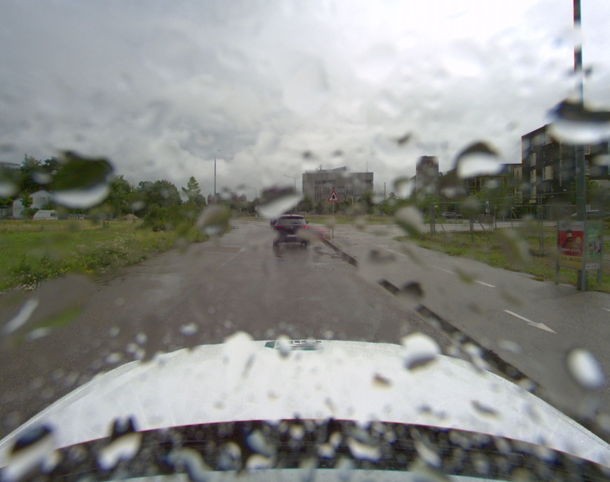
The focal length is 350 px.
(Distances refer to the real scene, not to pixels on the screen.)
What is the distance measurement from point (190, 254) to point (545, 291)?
11.3 m

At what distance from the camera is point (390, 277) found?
26.4 ft

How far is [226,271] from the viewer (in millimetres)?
9396

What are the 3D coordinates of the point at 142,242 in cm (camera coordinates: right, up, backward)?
(-642, -6, -1334)

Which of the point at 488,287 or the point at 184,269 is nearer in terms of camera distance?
the point at 488,287

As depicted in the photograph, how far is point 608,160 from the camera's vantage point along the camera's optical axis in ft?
174

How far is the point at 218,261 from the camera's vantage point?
11.5 m

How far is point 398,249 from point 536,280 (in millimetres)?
6427

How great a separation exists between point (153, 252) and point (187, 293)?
8226mm

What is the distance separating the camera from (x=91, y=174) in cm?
2656

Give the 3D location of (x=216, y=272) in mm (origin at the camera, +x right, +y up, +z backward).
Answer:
(-2403, -802, -9294)

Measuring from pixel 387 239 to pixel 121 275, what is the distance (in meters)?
13.1

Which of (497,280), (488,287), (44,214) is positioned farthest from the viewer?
(44,214)

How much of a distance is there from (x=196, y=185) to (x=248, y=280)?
101 ft

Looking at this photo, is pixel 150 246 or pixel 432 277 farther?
pixel 150 246

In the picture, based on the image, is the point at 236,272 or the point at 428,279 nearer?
the point at 428,279

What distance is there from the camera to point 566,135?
180 feet

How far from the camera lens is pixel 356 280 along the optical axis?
826cm

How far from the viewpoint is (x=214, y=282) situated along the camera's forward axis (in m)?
7.89

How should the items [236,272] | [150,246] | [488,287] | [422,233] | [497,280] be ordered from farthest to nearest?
[422,233] → [150,246] → [236,272] → [497,280] → [488,287]

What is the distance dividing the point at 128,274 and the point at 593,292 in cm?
1187

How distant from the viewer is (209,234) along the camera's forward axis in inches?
976

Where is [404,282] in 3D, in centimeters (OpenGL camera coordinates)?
(204, -83, -742)
